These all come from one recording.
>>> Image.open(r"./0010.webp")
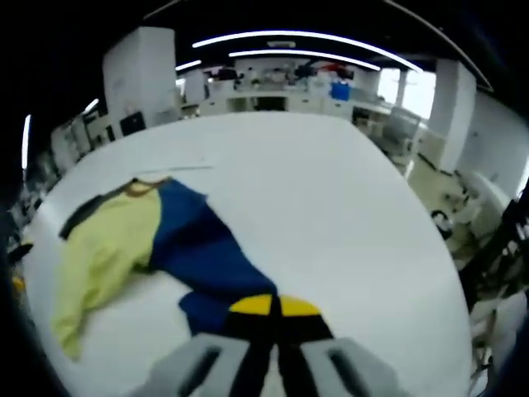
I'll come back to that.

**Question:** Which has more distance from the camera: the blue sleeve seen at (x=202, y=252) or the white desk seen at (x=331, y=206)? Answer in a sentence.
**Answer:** The white desk is more distant.

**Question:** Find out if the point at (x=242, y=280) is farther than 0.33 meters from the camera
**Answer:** No

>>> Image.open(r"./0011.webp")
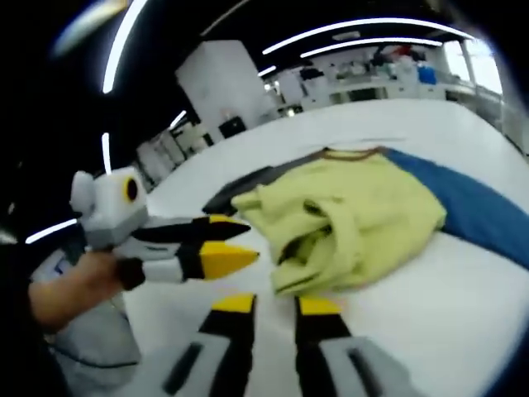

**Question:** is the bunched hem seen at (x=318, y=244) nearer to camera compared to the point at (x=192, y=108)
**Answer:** Yes

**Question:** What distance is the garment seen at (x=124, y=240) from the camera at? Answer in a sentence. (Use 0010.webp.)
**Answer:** It's about 0.195 meters away.

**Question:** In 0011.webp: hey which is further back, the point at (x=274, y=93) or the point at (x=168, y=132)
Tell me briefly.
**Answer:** Probably the point at (x=168, y=132).

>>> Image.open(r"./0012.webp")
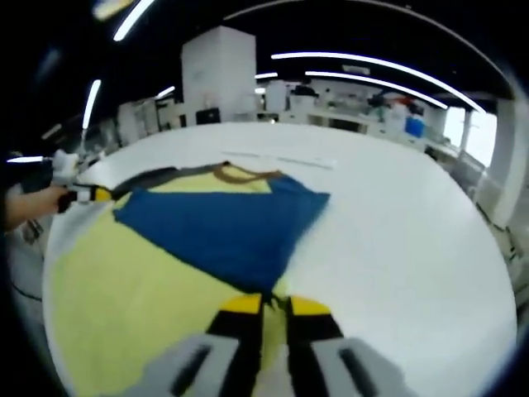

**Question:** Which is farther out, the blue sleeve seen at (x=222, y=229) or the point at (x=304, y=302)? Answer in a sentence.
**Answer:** The blue sleeve seen at (x=222, y=229) is further.

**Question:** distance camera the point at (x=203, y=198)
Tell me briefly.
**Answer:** Estimated at 0.232 meters.

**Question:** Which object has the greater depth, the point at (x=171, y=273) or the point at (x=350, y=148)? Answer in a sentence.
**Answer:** The point at (x=350, y=148) is the farther one.

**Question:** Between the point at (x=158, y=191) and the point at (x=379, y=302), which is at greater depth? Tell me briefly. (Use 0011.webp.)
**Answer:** The point at (x=158, y=191).

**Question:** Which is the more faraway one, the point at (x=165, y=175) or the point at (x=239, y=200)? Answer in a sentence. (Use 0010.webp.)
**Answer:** I think the point at (x=165, y=175).

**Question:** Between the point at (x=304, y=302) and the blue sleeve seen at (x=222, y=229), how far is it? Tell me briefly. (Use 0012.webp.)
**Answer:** Just about 0.116 meters.

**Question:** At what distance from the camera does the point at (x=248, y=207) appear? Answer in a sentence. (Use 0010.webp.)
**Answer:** It's about 0.250 meters away.

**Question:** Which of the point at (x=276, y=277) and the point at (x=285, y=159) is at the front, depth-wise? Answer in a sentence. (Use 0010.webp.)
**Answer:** The closer one is the point at (x=276, y=277).

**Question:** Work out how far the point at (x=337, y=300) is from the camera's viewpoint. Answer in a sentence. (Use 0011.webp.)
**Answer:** The depth is 0.130 meters.

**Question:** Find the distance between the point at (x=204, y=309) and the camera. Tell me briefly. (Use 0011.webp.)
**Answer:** Somewhere near 0.180 meters.

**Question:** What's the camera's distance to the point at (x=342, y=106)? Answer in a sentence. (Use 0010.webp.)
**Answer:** That's 1.724 meters.

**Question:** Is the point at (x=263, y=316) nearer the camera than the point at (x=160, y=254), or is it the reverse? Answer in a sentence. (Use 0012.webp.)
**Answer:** It looks like the point at (x=263, y=316) is nearer.

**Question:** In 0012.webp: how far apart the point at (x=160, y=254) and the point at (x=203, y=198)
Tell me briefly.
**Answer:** Close to 0.104 meters.

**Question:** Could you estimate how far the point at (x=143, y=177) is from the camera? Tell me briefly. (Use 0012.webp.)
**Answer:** 0.313 meters or so.

